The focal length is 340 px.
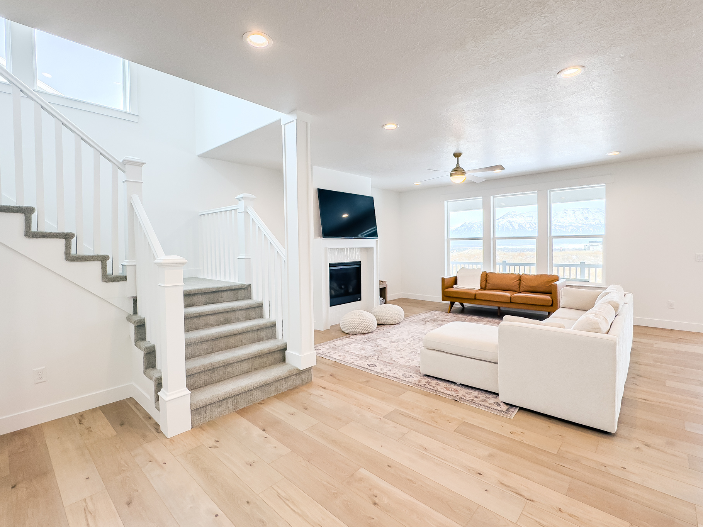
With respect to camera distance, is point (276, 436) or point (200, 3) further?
point (276, 436)

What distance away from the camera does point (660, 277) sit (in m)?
4.84

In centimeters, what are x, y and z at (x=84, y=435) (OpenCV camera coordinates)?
(-183, 119, 242)

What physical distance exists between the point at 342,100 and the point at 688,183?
5156mm

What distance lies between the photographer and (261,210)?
5.36 m

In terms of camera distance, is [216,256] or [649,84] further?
[216,256]

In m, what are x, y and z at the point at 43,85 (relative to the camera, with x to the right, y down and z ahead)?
(-3.18, -1.84, 3.66)

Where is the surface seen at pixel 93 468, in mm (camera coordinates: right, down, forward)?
(-1513, 1205, 2067)

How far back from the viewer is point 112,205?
2.91 m

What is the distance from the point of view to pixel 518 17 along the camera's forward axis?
1809 mm

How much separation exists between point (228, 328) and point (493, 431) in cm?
238

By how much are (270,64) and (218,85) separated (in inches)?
22.0

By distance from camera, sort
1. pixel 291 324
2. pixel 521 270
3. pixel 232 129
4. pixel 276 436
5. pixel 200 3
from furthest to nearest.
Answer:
pixel 521 270, pixel 232 129, pixel 291 324, pixel 276 436, pixel 200 3

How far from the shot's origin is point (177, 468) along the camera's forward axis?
2038 millimetres

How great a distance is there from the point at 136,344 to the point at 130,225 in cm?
101

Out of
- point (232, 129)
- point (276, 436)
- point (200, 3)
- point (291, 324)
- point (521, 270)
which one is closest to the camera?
point (200, 3)

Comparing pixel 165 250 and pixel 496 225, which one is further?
pixel 496 225

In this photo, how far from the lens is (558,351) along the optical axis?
2346 mm

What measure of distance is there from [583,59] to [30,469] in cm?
431

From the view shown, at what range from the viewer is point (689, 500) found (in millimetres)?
1612

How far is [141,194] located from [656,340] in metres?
6.14

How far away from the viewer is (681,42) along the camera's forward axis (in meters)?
1.99

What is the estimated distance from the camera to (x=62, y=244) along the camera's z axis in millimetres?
2671
